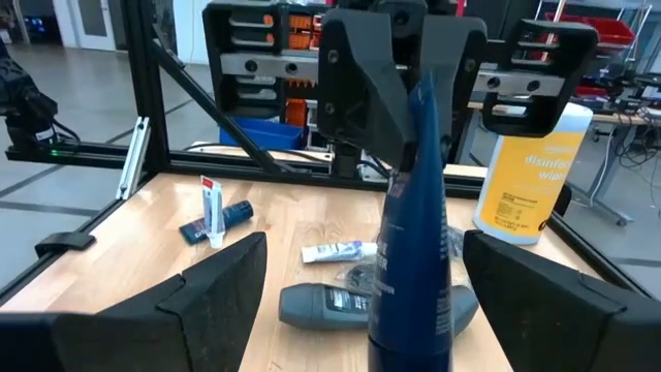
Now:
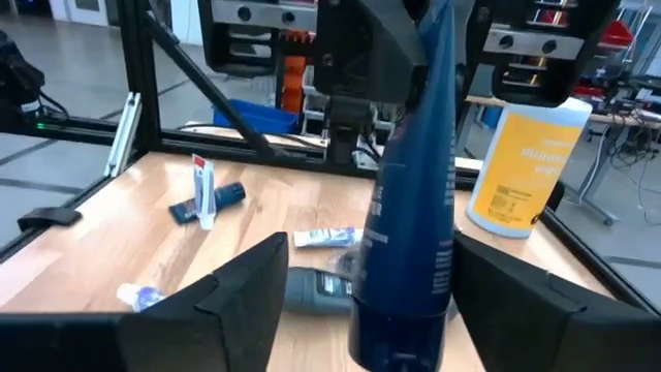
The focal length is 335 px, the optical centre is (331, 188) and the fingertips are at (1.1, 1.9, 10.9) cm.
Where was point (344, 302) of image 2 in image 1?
[354, 317]
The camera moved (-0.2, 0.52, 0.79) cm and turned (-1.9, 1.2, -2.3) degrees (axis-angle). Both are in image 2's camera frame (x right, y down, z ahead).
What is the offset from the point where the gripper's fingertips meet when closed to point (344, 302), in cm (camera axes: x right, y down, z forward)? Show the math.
In image 1: (354, 317)
Lens distortion: small
With the camera's turn undone = (354, 317) rotated by (1.9, -1.2, 2.3) degrees = (342, 305)
Disparity in y = 305 - 302 = 3 px, too small to triangulate
Depth by eye ≈ 33.2 cm
Right of the camera = (x - centre x) · depth / focal length = (344 - 331) · 33.2 / 335 = 1.3 cm
Down from the camera = (y - centre y) · depth / focal length = (302 - 188) · 33.2 / 335 = 11.3 cm
From the fingertips = (right, down, depth) - fingertips = (1.3, 11.3, 33.2) - (1.1, 1.9, 10.9) = (0.2, 9.4, 22.3) cm
Would the fingertips close on that exact spot? no
